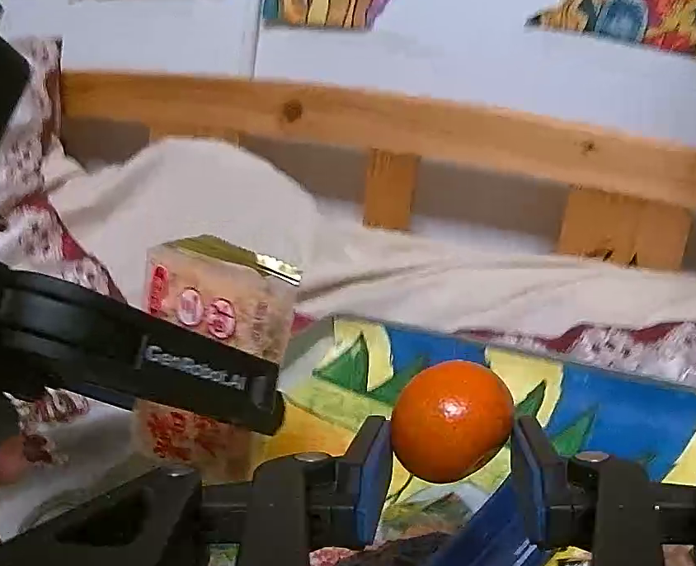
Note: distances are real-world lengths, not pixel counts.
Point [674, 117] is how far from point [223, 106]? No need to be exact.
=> 0.45 meters
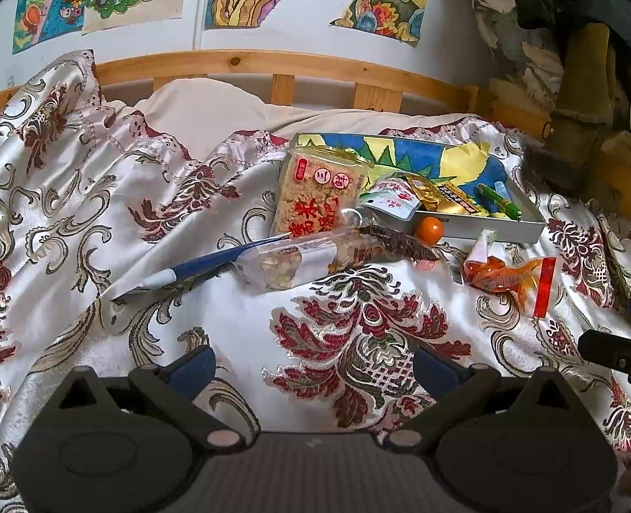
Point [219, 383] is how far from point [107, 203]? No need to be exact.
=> 0.22 meters
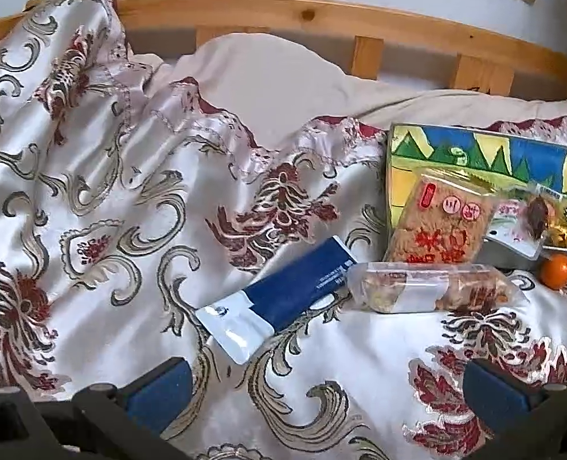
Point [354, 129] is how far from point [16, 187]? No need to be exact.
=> 0.41 meters
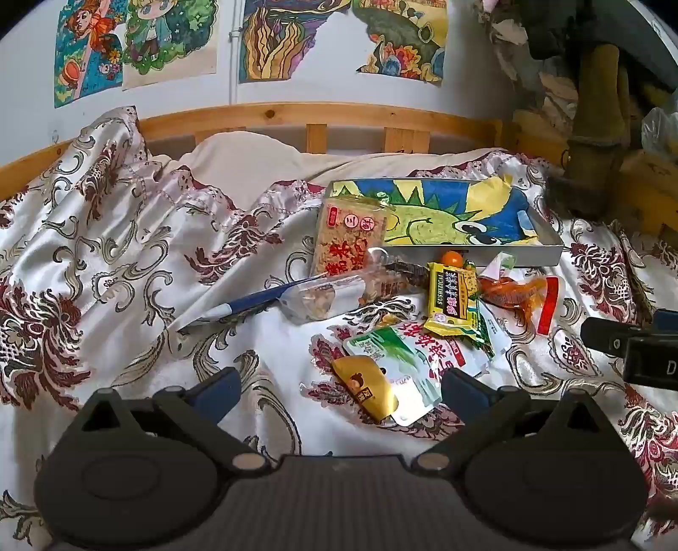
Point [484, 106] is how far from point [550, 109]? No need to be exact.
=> 0.26 meters
